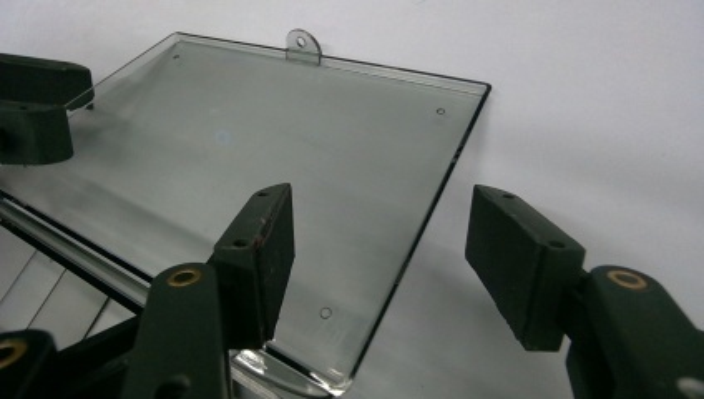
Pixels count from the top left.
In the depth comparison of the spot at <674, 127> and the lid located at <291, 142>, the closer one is the spot at <674, 127>.
